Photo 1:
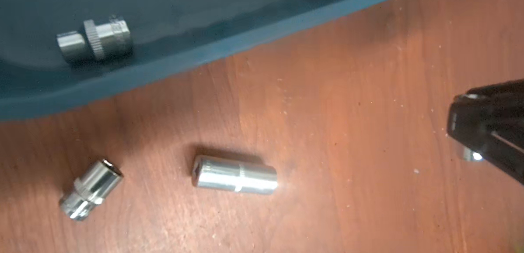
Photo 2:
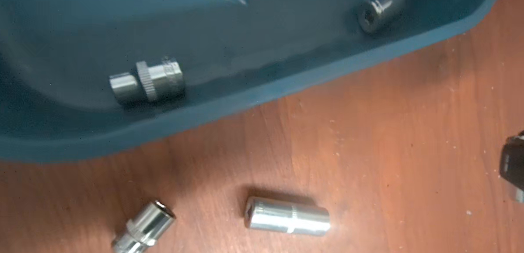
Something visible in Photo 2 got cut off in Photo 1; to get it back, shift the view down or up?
up

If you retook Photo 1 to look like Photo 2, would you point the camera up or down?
up

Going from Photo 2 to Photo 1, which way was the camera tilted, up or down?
down

